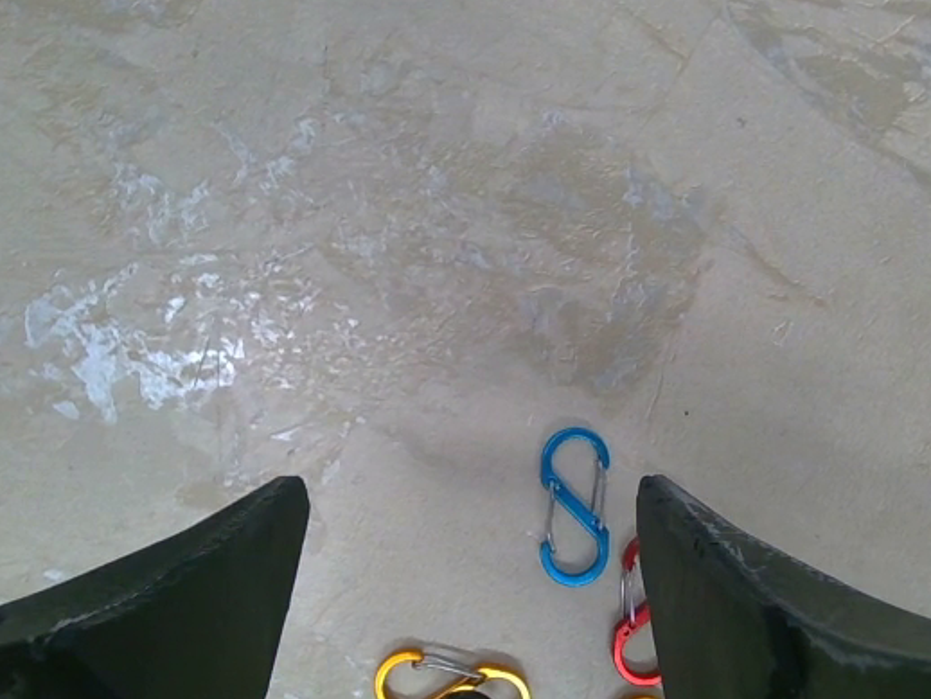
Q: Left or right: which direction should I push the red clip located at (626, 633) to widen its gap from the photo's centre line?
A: right
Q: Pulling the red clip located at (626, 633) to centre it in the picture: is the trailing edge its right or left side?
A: right
